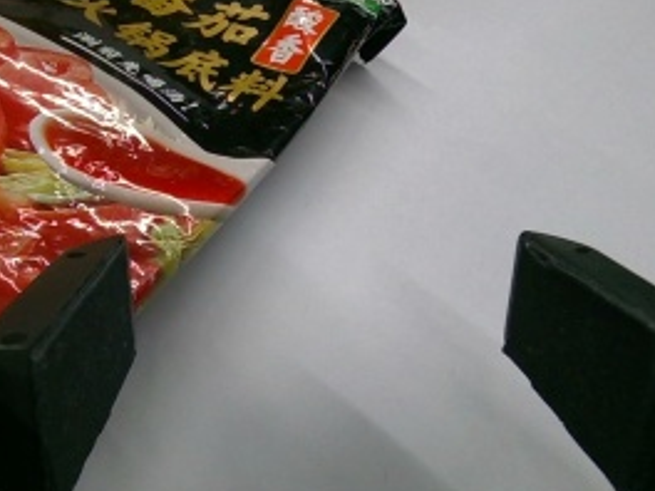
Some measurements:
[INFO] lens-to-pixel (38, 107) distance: 11.9 cm
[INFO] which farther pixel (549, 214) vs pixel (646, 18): pixel (646, 18)
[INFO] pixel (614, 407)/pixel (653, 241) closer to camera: pixel (614, 407)
